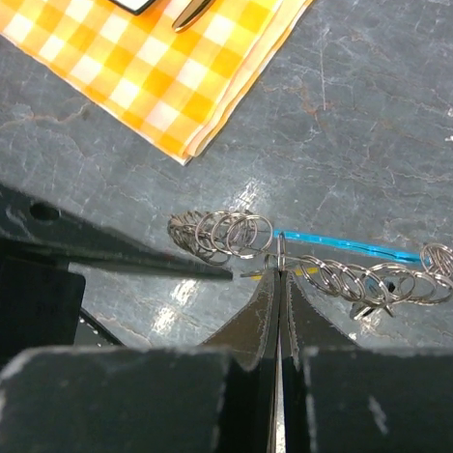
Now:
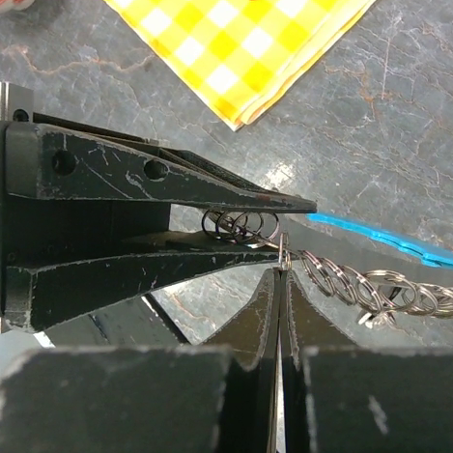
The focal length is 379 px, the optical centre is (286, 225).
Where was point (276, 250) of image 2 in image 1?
moved
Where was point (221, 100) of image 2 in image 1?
[165, 137]
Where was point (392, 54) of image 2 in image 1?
[326, 65]
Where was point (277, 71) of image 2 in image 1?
[217, 99]
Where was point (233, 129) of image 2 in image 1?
[182, 164]
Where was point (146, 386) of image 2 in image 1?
on the gripper
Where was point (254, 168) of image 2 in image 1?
[210, 199]
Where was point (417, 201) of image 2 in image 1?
[377, 204]
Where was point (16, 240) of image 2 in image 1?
moved
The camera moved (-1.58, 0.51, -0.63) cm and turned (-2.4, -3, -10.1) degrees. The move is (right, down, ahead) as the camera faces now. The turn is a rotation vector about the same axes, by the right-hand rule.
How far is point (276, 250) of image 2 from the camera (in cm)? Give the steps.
In image 1: it moved, so can't triangulate
Depth by eye ~ 17.7 cm
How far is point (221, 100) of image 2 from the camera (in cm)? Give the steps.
In image 1: (165, 137)
Lens distortion: small
Without the rotation = (165, 137) rotated by (2.4, 3, 10.1) degrees = (204, 103)
Disparity in x = 204 - 221 = -17 px
Pixels from centre = 204 - 286 = -82 px
Depth = (focal length * move right - pixels from centre * move ahead) / disparity = (379 * (-1.58) - (-82) * (-0.63)) / (-17) = (-598.82 - 51.66) / (-17) = -650.48 / (-17) = 38.3 cm
